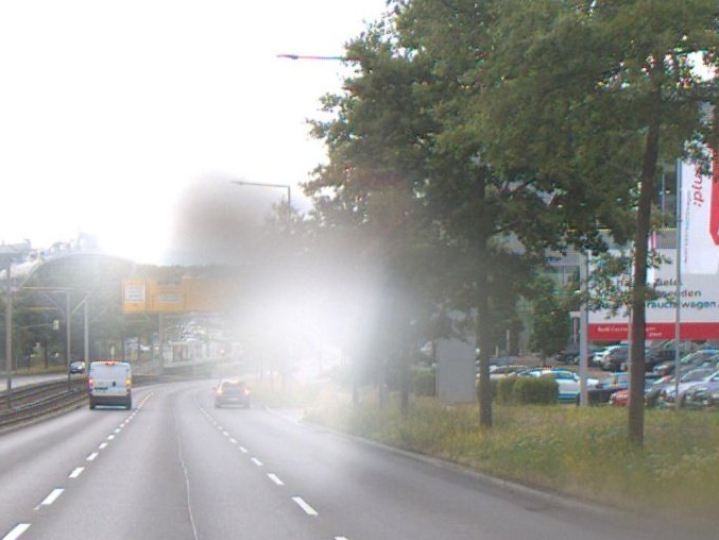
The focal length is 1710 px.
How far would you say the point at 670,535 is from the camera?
57.5ft

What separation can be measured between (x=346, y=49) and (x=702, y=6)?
13996 mm

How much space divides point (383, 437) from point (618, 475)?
803 inches

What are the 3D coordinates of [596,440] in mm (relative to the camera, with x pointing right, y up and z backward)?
(3611, -2489, -26484)

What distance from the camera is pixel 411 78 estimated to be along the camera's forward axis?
117 feet

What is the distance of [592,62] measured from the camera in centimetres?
2388

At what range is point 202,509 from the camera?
20.5m

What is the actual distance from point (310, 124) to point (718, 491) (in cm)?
1960

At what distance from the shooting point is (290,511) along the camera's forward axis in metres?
20.2

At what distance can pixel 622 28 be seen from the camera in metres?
22.1

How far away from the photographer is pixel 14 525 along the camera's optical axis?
18.0 meters

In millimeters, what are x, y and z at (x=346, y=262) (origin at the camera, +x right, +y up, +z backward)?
(-385, 214, -49375)

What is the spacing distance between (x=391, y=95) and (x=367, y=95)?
69cm

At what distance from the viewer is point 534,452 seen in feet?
89.7

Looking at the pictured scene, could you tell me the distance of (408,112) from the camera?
35.6 metres

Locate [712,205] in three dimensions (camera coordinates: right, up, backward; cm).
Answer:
(955, 162, -4777)
